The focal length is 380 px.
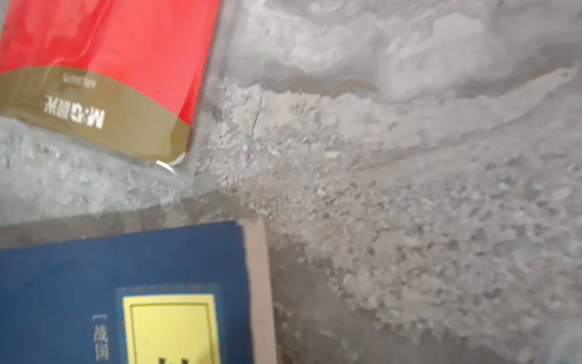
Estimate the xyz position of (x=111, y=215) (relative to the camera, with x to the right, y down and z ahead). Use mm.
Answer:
(-58, 10, 112)

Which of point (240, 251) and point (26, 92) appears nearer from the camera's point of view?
point (240, 251)

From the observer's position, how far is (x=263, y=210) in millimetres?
102

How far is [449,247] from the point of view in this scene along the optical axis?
93 millimetres

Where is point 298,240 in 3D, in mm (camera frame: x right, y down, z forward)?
(1, 14, 100)

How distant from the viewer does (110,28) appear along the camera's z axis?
106 millimetres

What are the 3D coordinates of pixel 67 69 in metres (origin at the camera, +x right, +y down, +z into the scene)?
(-0.070, -0.033, 0.109)

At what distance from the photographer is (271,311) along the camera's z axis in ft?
0.306

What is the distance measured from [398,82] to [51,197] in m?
0.112

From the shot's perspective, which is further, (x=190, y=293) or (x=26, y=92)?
(x=26, y=92)

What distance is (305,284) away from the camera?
0.324ft

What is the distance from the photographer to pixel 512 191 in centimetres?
9.1

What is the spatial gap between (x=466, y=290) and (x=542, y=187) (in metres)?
0.026

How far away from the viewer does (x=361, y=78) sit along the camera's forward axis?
0.323 ft

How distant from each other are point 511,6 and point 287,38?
0.050 meters

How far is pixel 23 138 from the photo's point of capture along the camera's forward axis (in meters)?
0.121

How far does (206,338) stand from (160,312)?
14 mm

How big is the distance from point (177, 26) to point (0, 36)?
0.070 meters

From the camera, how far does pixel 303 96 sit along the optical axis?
10.1 cm
